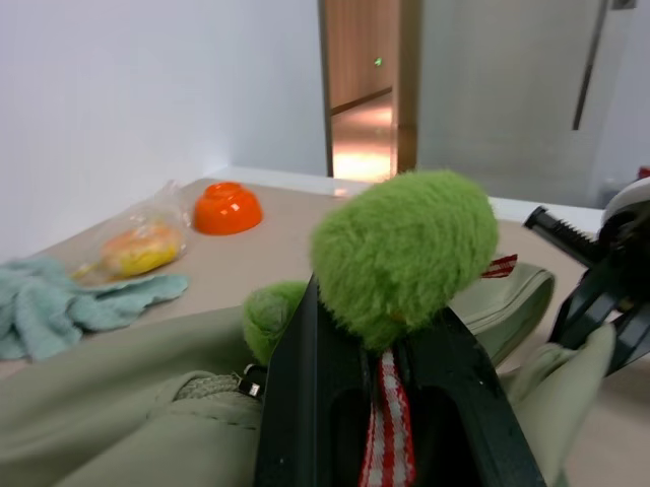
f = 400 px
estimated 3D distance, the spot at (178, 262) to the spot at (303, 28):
31.3 in.
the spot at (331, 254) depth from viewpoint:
2.6 in.
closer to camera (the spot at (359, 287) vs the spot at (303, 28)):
The spot at (359, 287).
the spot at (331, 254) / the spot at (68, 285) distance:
17.7 in.
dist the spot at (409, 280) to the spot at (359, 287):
0.3 in.
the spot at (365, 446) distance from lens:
2.4 in.
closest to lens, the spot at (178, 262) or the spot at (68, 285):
The spot at (68, 285).
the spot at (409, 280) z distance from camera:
2.5 in.
